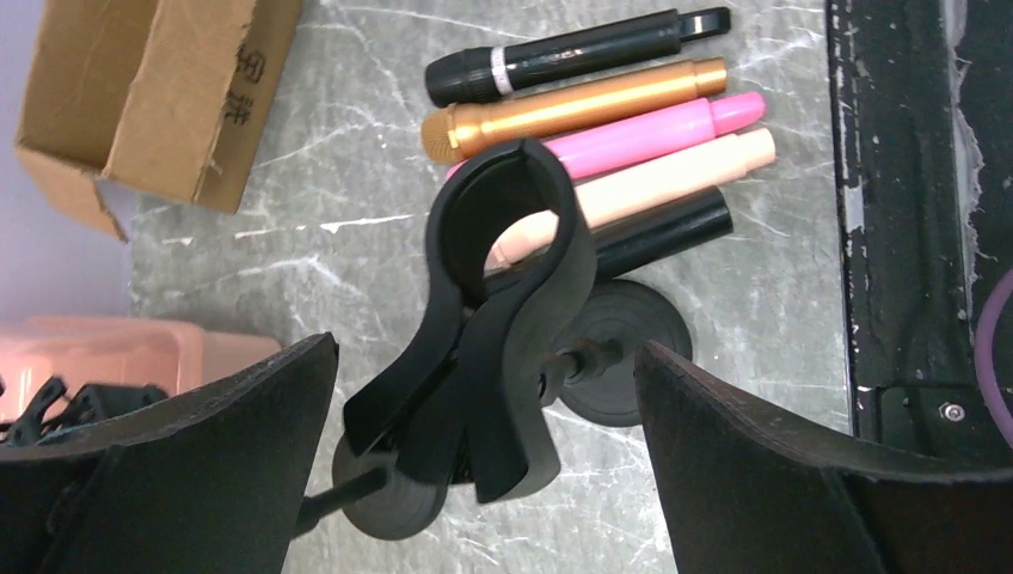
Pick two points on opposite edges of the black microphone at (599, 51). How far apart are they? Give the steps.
Real size ≈ 23.2 cm
Edge pixels: (427, 85), (730, 26)
Size in pixels = √((730 − 427)² + (85 − 26)²) = 309 px
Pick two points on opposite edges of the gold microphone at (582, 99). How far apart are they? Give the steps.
Real size ≈ 23.2 cm
Edge pixels: (421, 141), (723, 63)
Size in pixels = √((723 − 421)² + (141 − 63)²) = 312 px
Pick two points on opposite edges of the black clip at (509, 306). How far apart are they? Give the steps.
Real size ≈ 8.8 cm
Edge pixels: (431, 484), (568, 174)
Size in pixels = √((568 − 431)² + (484 − 174)²) = 339 px
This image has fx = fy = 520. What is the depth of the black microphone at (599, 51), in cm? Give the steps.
Depth = focal length × real size ÷ size in pixels = 520 × 23.2 ÷ 309 = 39.0 cm
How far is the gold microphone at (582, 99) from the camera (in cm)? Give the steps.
Depth = focal length × real size ÷ size in pixels = 520 × 23.2 ÷ 312 = 38.7 cm
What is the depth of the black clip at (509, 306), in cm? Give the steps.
Depth = focal length × real size ÷ size in pixels = 520 × 8.8 ÷ 339 = 13.5 cm
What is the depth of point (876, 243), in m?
0.338
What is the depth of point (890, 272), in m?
0.334
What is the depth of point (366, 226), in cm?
48.0
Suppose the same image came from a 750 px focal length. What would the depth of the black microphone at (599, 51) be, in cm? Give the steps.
Depth = focal length × real size ÷ size in pixels = 750 × 23.2 ÷ 309 = 56.3 cm
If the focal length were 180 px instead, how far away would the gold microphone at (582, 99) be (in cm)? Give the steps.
Depth = focal length × real size ÷ size in pixels = 180 × 23.2 ÷ 312 = 13.4 cm
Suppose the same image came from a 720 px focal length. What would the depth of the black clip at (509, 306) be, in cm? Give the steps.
Depth = focal length × real size ÷ size in pixels = 720 × 8.8 ÷ 339 = 18.7 cm
